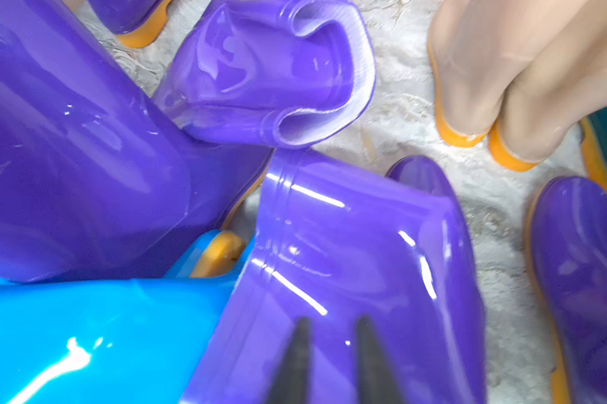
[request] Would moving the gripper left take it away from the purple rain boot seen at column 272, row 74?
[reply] no
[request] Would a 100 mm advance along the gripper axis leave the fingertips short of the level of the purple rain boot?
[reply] yes
